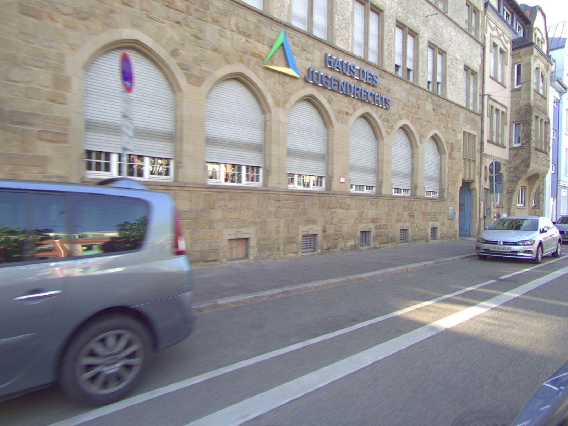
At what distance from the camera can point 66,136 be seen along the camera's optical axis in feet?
21.0

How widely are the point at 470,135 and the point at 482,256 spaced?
9162 millimetres

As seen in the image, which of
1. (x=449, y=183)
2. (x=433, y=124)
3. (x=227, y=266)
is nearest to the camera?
(x=227, y=266)

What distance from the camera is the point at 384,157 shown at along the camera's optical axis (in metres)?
13.5

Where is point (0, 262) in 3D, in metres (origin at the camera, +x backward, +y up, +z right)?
(-2.34, -0.32, -1.94)

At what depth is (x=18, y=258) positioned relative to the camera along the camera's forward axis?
2313 mm

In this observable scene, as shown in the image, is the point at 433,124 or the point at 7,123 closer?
the point at 7,123

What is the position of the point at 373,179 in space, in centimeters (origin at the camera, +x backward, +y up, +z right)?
(-1345, 123, 336)

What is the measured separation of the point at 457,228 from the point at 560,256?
5.58 meters

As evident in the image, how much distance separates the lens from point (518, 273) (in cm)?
885

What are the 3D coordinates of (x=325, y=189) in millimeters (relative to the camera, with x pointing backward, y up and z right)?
(-11691, 762, 1353)

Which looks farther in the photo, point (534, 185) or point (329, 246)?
point (534, 185)

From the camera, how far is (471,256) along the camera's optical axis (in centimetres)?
1228

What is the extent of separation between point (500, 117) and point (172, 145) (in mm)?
21126

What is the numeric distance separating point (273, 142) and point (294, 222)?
2.34 metres

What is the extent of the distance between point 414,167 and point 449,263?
587 cm

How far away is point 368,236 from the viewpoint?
13174 mm

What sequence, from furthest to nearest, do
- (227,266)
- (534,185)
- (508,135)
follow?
1. (534,185)
2. (508,135)
3. (227,266)

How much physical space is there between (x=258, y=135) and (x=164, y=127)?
2735 millimetres

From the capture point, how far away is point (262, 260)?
9.51m

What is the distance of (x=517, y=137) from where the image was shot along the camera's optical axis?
22.8 metres

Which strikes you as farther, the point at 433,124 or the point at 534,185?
the point at 534,185

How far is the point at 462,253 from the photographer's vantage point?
12336mm
